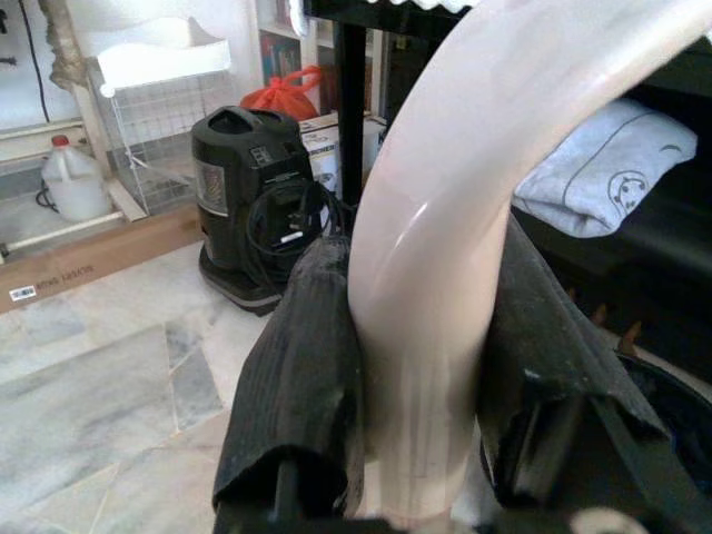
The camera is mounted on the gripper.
Query: Give me the depth of point x=299, y=225.
Result: 0.912 m
Query: From the camera, how far is point x=121, y=119?
Result: 1.154 m
Query: Depth check: is point x=484, y=308 in front of point x=625, y=147 from the camera's point of view? Return a boolean.
Result: True
Query: What's the camera depth reading for point x=297, y=197?
Result: 0.909 m
Query: Point x=338, y=175 closer than 1.6 m to the lens? Return a boolean.
Result: True
